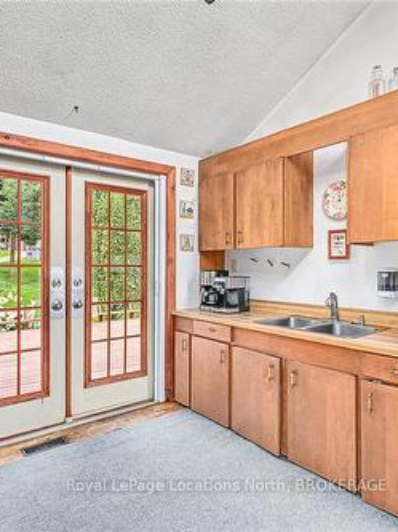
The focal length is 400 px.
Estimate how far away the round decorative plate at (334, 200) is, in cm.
305.9
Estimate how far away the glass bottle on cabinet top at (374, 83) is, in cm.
267.0
